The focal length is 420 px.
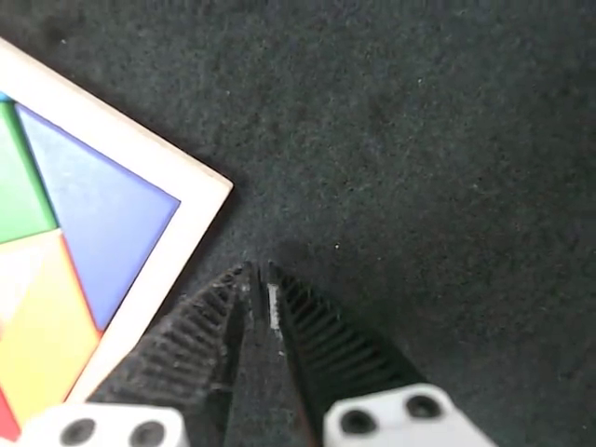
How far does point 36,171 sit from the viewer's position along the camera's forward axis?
113 millimetres

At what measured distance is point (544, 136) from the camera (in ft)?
0.410

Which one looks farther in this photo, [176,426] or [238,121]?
[238,121]

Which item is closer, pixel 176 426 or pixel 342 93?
pixel 176 426

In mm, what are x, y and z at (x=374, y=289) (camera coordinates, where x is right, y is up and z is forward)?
(26, -23, 135)

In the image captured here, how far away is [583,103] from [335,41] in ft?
0.245

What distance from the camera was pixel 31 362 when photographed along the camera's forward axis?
129mm

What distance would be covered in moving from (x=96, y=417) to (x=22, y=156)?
7.3cm

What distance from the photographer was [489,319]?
14.0cm

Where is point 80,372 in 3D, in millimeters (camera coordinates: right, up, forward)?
(-65, -48, 131)

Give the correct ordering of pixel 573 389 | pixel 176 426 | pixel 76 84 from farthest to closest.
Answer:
1. pixel 573 389
2. pixel 76 84
3. pixel 176 426

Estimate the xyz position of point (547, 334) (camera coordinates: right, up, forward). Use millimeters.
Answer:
(85, -39, 142)

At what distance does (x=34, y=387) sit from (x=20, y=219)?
0.055m

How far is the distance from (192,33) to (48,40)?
0.038 meters

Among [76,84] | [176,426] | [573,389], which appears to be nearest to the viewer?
[176,426]

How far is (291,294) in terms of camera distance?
114 millimetres

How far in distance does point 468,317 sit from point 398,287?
0.087 ft

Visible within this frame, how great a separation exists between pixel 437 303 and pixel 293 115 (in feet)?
0.248

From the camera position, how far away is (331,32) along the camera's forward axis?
0.115 m

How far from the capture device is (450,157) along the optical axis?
0.125 meters

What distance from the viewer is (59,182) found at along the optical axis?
114mm

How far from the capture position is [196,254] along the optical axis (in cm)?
13.0
